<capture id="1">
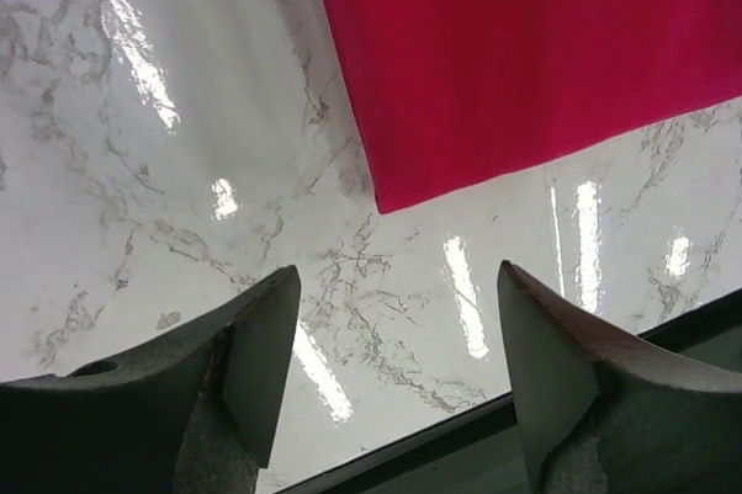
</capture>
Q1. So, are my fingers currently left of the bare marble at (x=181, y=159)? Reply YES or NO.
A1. NO

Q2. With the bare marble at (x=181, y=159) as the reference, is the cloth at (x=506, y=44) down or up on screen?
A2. up

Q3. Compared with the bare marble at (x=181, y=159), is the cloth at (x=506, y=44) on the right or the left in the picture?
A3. right

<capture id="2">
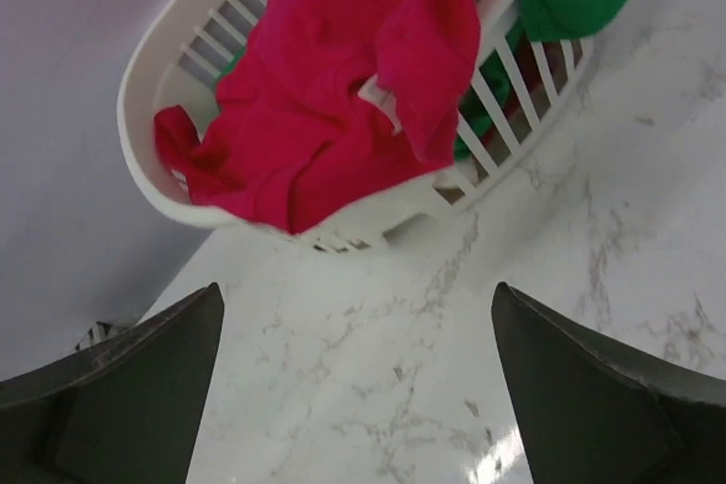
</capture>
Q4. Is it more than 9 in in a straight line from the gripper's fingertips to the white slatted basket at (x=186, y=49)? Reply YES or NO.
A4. YES

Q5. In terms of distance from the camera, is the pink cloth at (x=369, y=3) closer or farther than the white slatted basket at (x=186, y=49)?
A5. closer

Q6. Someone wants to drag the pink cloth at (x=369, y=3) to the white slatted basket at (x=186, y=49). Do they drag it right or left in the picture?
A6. left

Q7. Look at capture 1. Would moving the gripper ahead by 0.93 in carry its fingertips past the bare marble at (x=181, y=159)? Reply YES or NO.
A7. NO

